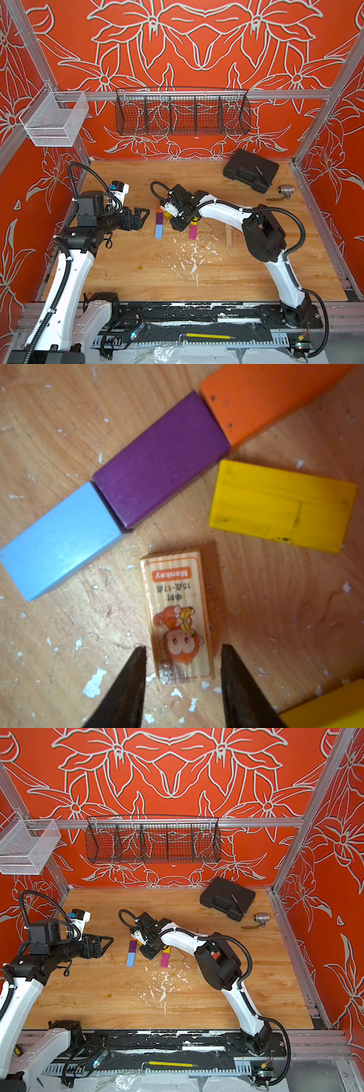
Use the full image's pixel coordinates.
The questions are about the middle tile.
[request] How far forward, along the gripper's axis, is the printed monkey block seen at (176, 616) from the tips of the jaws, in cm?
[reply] 1.0 cm or so.
